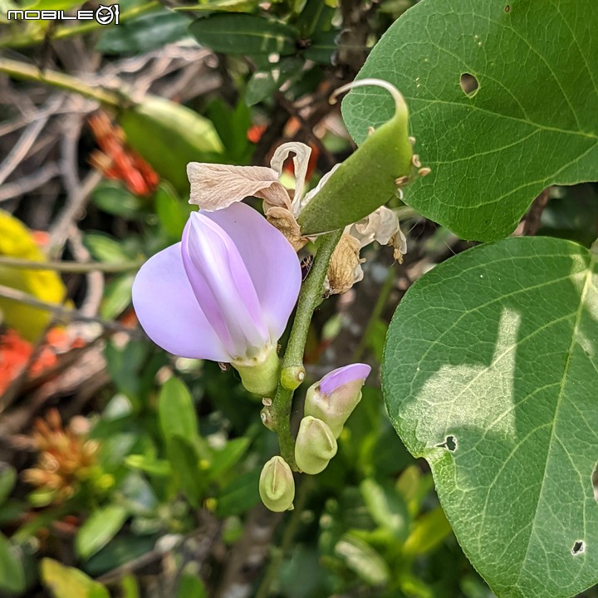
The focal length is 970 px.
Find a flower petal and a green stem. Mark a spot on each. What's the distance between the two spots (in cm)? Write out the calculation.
Flower petal: at (223, 286), depth ~ 16.3 cm
Green stem: at (300, 343), depth ~ 16.3 cm
Gap in the image plane ~ 1.6 cm
Depth gap = 16.3 - 16.3 = 0.0 cm
Straight-line distance = sqrt(gap in the image plane**2 + depth gap**2) = sqrt(1.6**2 + 0.0**2) = 1.6 cm
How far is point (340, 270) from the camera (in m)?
0.17
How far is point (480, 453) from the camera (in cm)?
17.0
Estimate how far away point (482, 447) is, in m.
0.17
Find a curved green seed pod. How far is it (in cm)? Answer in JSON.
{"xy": [364, 172], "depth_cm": 15.5}
